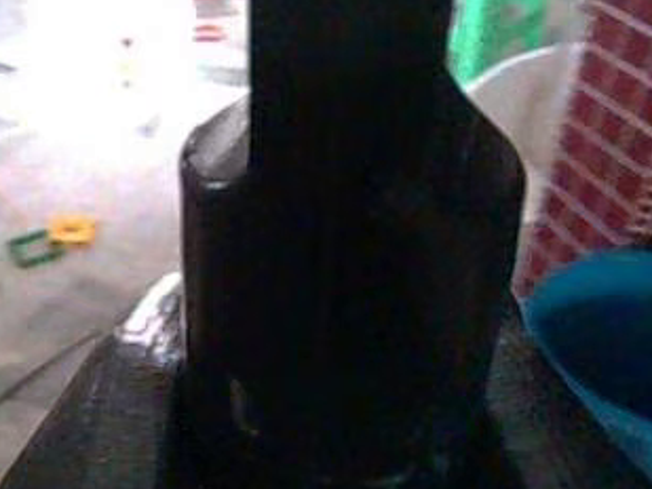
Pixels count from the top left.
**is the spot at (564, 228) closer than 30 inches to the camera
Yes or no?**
no

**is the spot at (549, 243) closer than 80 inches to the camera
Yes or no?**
yes

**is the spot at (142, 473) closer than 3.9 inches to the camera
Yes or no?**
yes

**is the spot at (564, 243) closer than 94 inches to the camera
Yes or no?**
yes

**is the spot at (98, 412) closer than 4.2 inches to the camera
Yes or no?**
yes

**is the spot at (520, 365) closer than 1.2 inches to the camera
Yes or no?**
no

